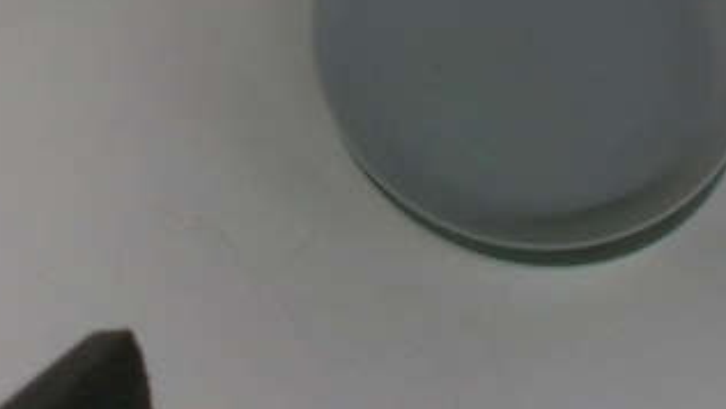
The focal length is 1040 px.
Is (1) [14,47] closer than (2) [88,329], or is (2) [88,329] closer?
(2) [88,329]

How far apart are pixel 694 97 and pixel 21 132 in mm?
286

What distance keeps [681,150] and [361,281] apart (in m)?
0.14

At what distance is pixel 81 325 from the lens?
41.6 centimetres

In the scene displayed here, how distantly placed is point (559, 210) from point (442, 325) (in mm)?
66

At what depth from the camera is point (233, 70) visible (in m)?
0.47

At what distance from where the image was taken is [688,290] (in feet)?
1.40

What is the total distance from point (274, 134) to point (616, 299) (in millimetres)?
162

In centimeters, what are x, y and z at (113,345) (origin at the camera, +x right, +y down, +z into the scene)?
(-2.7, 1.5, 11.7)

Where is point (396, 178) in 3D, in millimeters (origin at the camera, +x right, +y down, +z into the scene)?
(13, -11, 416)

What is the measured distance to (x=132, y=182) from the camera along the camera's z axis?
1.448 ft

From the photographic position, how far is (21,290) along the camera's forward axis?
42.1cm

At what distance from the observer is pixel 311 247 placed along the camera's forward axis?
1.424 feet

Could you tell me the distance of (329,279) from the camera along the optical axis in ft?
1.41

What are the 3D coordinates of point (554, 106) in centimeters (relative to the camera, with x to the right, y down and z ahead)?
(8.2, -4.1, 43.7)

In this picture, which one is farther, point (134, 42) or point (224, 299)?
point (134, 42)

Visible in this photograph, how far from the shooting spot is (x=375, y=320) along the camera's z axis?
423 millimetres

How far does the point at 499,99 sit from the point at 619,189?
0.205 feet

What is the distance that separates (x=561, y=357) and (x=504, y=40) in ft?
0.45

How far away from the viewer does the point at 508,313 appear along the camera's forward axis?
42.1cm

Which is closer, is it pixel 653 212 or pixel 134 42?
pixel 653 212
